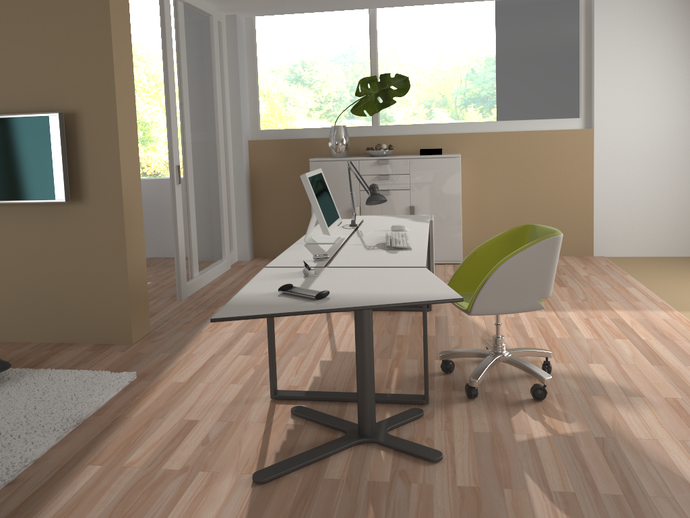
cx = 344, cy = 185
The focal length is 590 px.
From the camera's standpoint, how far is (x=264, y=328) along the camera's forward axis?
417 centimetres

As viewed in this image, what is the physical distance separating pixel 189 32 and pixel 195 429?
3602 mm

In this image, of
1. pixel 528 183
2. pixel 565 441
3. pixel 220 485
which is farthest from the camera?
pixel 528 183

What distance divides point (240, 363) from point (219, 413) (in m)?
0.64

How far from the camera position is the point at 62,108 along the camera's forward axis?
3.85 metres

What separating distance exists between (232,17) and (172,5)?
136 cm

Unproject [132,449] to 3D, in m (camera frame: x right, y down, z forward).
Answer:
(-0.93, 1.15, 2.59)

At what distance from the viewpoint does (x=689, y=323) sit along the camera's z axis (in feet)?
13.0

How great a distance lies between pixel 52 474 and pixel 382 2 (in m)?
4.85

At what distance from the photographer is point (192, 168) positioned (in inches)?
207

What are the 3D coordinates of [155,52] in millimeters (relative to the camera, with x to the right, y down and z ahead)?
(-4187, -2951, 13139)

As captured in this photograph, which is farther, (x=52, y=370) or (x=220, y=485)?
(x=52, y=370)

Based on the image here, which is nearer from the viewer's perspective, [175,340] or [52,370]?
[52,370]

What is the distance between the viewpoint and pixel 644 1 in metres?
5.79

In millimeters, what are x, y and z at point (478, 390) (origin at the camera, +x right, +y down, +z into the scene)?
(687, 1056, 3063)

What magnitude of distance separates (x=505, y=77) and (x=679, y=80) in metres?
1.65

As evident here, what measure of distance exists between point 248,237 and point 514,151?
9.72 feet

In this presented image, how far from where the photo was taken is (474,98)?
20.4ft

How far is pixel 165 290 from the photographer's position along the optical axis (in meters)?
5.32

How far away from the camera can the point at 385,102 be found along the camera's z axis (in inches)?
236

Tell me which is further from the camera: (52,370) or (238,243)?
(238,243)

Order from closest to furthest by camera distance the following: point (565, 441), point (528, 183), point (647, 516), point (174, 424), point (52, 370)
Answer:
point (647, 516) < point (565, 441) < point (174, 424) < point (52, 370) < point (528, 183)

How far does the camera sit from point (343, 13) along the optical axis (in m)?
6.35
